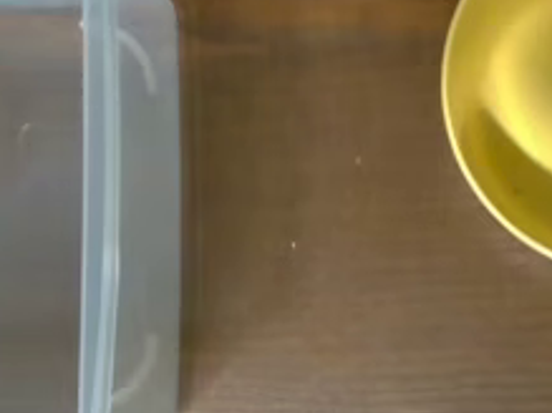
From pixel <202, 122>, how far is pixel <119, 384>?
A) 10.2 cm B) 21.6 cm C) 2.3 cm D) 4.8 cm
A
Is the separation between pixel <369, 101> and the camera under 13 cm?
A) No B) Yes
A
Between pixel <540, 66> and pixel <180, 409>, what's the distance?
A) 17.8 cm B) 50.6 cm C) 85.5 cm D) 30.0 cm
A
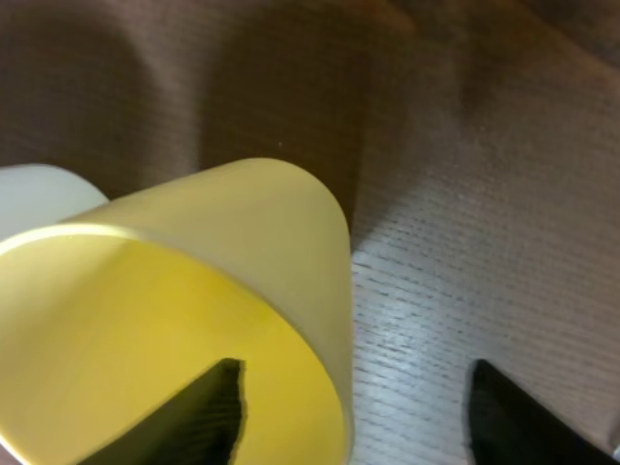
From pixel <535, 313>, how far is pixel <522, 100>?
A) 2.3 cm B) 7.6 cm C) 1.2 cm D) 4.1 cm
B
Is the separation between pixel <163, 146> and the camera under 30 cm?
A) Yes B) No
A
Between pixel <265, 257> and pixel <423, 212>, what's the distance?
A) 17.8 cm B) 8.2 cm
B
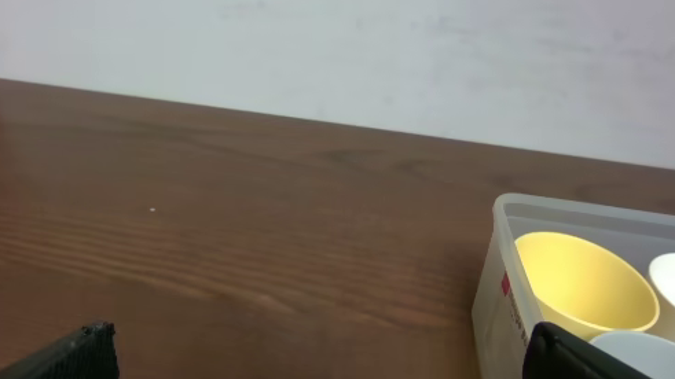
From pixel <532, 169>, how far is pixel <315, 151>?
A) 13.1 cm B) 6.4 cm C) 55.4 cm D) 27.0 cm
D
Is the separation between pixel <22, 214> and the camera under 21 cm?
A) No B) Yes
A
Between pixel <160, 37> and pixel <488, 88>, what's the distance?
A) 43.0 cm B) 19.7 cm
A
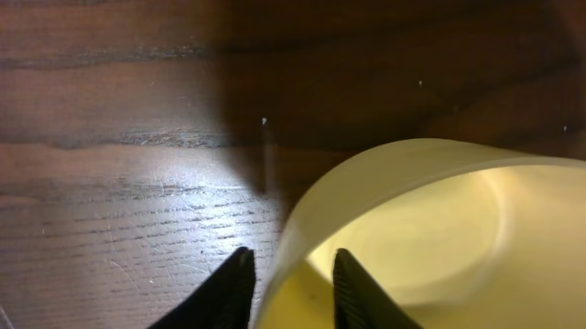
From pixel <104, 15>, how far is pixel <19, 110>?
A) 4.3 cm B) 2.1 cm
A
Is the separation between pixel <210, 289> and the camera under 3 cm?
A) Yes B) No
B
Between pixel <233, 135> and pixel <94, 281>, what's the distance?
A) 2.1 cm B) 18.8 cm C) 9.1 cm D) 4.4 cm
C
